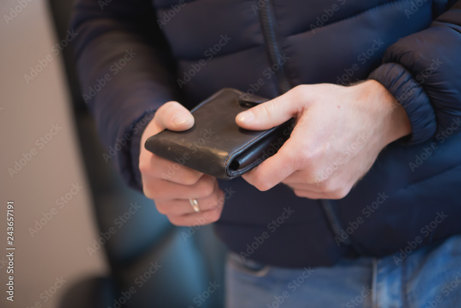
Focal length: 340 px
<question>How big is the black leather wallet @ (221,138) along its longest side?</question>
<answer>about 11.5 cm</answer>
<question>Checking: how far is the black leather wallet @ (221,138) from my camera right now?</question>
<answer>about 26.3 cm</answer>
